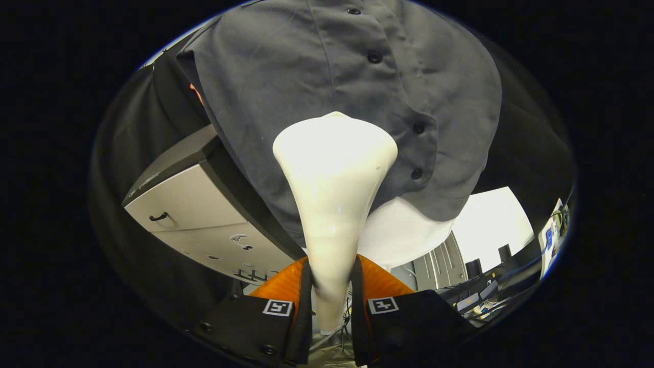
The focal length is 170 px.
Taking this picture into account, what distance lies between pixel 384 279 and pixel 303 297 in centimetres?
5.3

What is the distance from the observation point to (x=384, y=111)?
0.519ft

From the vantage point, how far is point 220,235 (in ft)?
1.051

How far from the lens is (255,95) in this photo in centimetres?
13.8

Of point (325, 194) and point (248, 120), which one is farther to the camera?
point (248, 120)

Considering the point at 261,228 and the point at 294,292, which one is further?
the point at 261,228

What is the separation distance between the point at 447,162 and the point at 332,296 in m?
0.247

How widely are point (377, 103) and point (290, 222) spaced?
0.223 meters

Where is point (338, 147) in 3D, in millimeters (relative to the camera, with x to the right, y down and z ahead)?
(6, -36, 117)

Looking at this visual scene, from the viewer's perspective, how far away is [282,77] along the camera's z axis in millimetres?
128

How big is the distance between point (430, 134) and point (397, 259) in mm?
342

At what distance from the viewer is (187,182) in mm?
179

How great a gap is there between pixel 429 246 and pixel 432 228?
0.275 feet

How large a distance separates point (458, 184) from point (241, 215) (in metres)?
0.387

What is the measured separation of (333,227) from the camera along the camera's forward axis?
117mm

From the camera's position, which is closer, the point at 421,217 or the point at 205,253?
the point at 421,217

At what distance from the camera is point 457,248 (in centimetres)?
45.6

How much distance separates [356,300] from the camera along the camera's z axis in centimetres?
7.1

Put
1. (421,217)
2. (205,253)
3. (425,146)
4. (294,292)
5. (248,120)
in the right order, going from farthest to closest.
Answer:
(205,253) > (421,217) > (425,146) > (248,120) > (294,292)

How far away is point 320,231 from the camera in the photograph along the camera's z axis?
0.388ft

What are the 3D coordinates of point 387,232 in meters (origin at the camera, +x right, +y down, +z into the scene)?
(0.108, 0.091, 0.299)

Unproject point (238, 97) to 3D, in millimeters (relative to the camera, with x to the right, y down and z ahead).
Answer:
(-101, -117, 133)

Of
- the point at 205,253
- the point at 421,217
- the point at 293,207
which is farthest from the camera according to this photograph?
the point at 205,253
